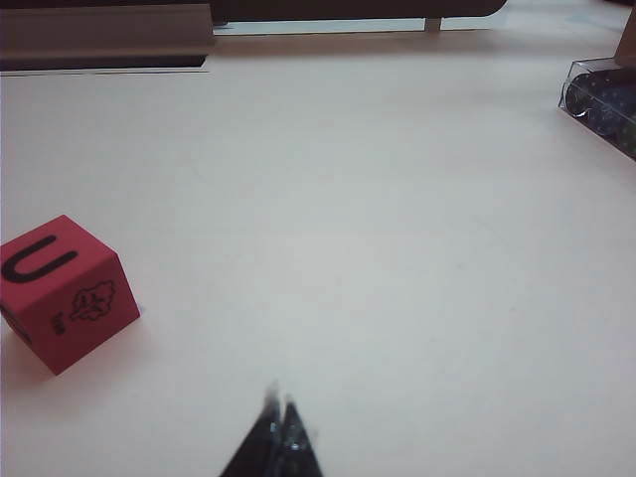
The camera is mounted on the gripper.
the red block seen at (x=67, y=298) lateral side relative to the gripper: left
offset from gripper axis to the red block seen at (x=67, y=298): left: 11.7 centimetres / down: 5.8 centimetres
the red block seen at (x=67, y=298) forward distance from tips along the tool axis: 10.7 centimetres
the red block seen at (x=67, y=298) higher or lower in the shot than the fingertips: higher
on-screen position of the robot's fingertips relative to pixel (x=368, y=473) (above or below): above
